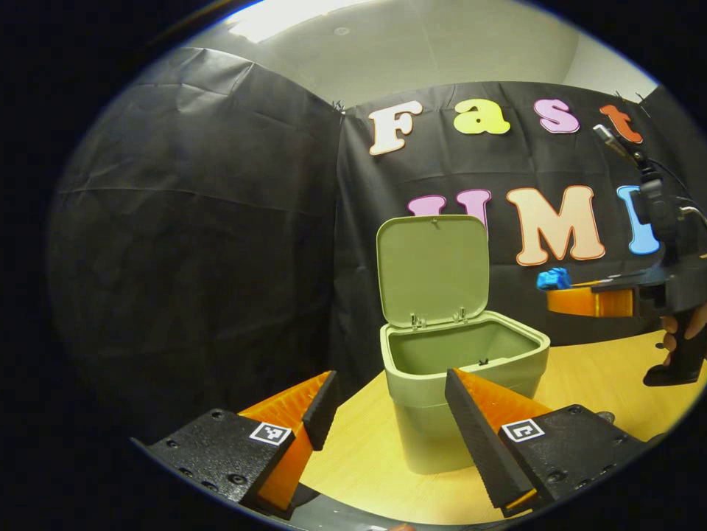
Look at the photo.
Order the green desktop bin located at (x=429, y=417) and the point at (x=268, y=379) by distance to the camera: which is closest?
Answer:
the green desktop bin located at (x=429, y=417)
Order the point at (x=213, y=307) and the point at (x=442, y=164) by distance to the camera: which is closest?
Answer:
the point at (x=213, y=307)
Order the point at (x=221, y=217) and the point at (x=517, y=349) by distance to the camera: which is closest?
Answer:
the point at (x=517, y=349)
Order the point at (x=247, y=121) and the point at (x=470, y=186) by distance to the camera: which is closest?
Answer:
the point at (x=247, y=121)
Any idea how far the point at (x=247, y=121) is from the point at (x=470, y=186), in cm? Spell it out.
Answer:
seventy-nine centimetres
